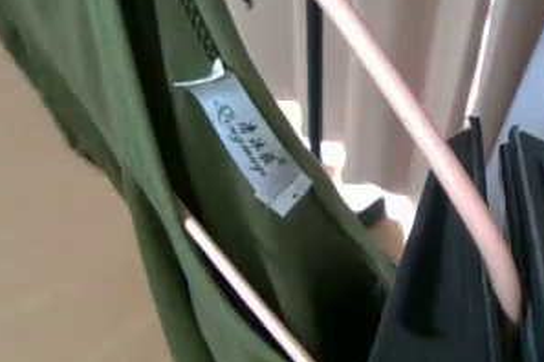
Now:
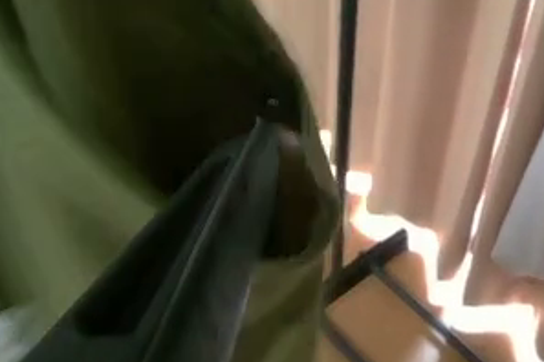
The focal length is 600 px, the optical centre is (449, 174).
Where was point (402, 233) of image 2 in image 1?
[380, 201]
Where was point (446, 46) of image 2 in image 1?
[413, 15]
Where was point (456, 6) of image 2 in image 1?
out of view
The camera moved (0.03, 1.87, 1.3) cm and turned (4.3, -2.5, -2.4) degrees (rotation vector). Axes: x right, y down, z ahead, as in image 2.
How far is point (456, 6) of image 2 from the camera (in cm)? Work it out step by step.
Same point in image 1: out of view, so can't triangulate
Depth ≈ 77.3 cm
